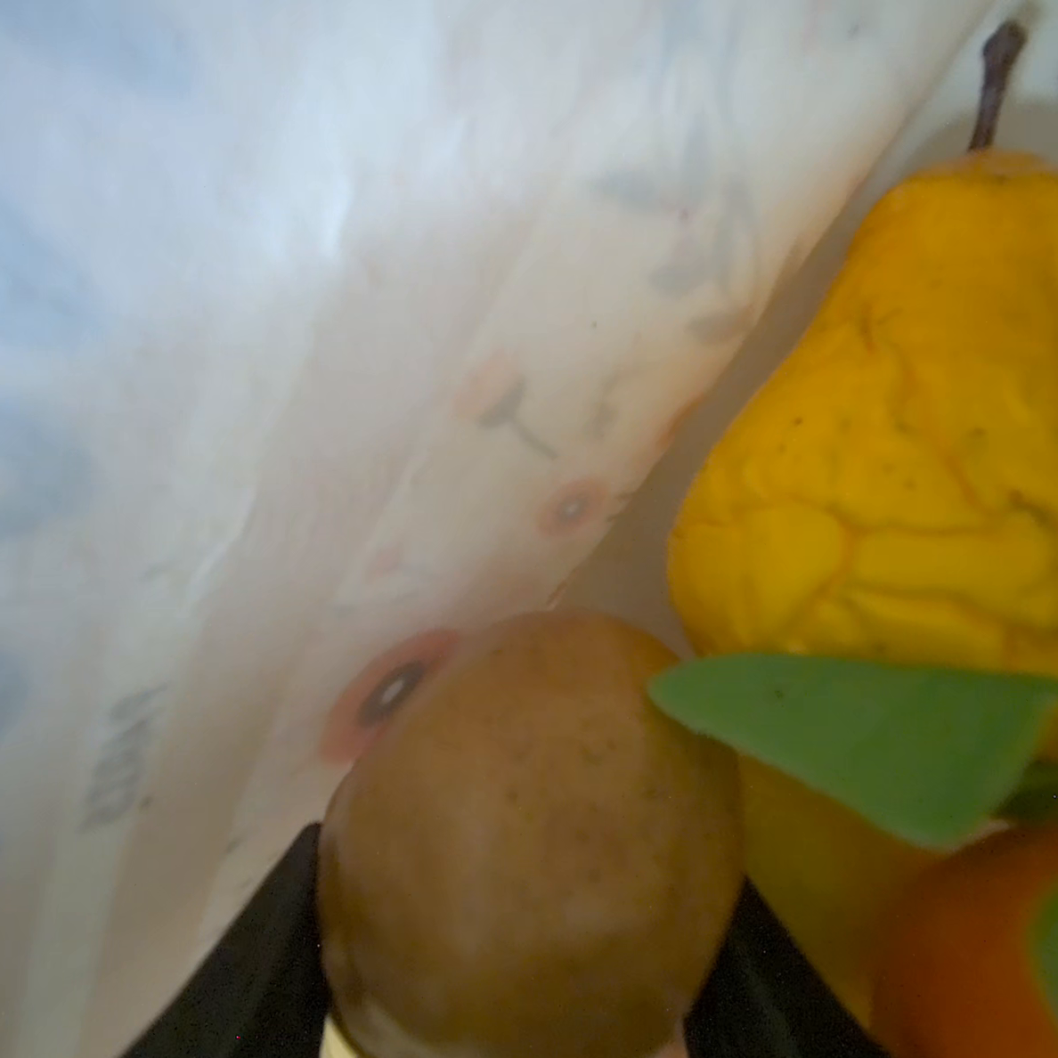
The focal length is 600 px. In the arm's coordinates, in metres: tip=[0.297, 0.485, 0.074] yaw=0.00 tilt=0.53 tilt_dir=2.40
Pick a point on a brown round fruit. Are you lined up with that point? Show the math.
Brown round fruit: at (524, 795)
Spot straight below the gripper: (491, 856)
Gap right in the image ≈ 0.013 m
Gap up in the image ≈ 0.024 m
Image right, in the arm's axes = (cos(yaw), sin(yaw)) = (cos(0.00), sin(0.00)) = (1.000, 0.000)
Image up, in the arm's axes = (-sin(yaw), cos(yaw)) = (0.000, 1.000)
Move = gap right × image right + gap up × image up = 0.013 × (1.000, 0.000) + 0.024 × (0.000, 1.000) = (0.013, 0.024) m
Goal = tip + move = (0.297, 0.485) + (0.013, 0.024) = (0.310, 0.509) m
Distance to move = √(0.013² + 0.024²) = 0.027 m
Lined up (within 0.02 m)? 0.027 ≥ 0.02, so no
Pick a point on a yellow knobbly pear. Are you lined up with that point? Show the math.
Yellow knobbly pear: at (976, 443)
Spot straight below the gripper: (491, 856)
Gap right in the image ≈ 0.058 m
Gap up in the image ≈ 0.061 m
Image right, in the arm's axes = (cos(yaw), sin(yaw)) = (cos(0.00), sin(0.00)) = (1.000, 0.000)
Image up, in the arm's axes = (-sin(yaw), cos(yaw)) = (0.000, 1.000)
Move = gap right × image right + gap up × image up = 0.058 × (1.000, 0.000) + 0.061 × (0.000, 1.000) = (0.058, 0.061) m
Goal = tip + move = (0.297, 0.485) + (0.058, 0.061) = (0.355, 0.546) m
Distance to move = √(0.058² + 0.061²) = 0.084 m
Lined up (within 0.02 m)? 0.084 ≥ 0.02, so no
